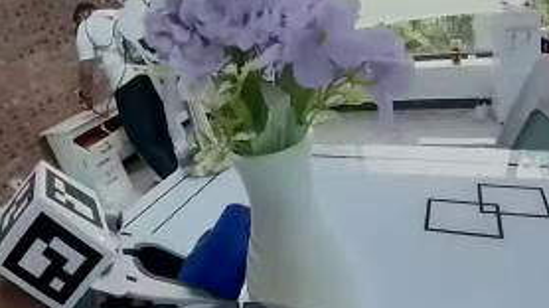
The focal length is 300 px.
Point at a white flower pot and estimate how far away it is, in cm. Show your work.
Position in the image: (297, 265)
Opposite edges: (248, 251), (328, 229)
Size in pixels = √((328 − 248)² + (251 − 229)²) = 83 px
Physical size ≈ 6.2 cm
Distance from the camera = focal length × physical size ÷ size in pixels = 300 × 6.2 ÷ 83 = 22.4 cm
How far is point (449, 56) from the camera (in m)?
2.325
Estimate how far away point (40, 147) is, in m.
2.492
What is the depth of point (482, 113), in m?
2.093
